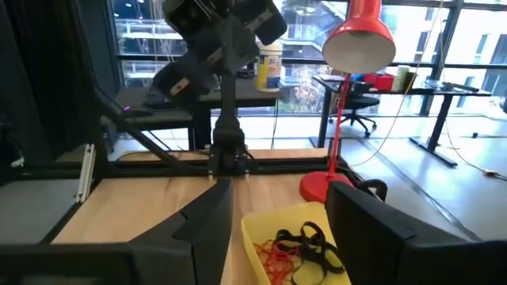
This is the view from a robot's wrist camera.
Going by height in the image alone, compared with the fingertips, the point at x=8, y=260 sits lower.
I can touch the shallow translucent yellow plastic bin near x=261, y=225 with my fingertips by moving 0.2 inches to the left, 11.1 inches down and 13.1 inches forward.
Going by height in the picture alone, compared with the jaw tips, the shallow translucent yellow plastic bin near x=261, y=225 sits lower.
